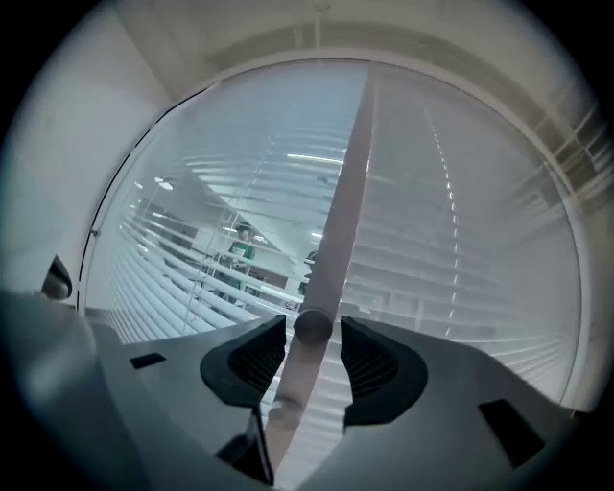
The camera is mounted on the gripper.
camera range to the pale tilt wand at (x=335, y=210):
148 mm
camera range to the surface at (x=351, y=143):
179 mm
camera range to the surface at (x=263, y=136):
226 mm
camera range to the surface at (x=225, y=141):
241 mm
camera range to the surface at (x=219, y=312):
137 mm
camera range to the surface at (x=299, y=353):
108 mm
